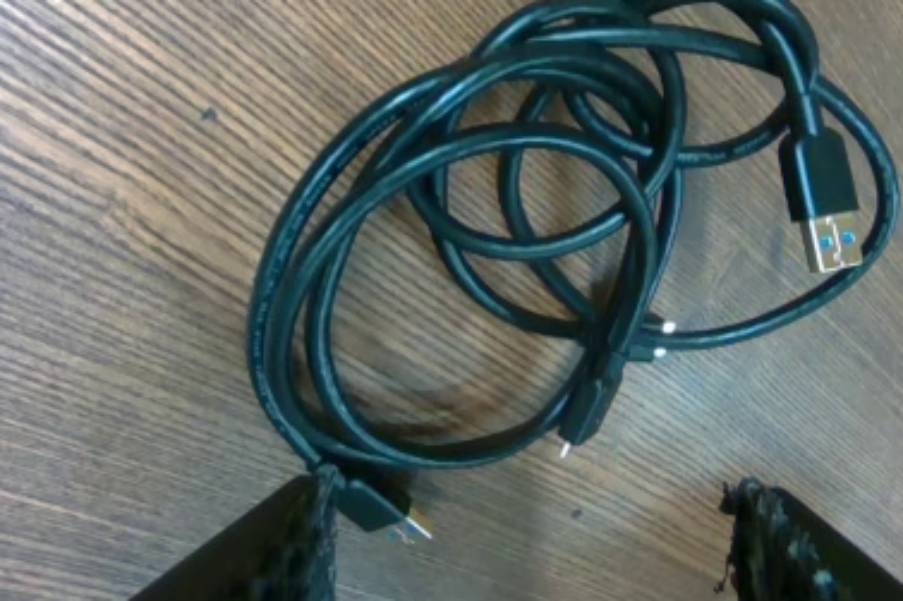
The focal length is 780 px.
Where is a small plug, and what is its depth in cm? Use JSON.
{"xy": [813, 156], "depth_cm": 17.4}
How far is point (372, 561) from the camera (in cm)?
21.3
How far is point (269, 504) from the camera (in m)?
0.08
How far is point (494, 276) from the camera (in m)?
0.21
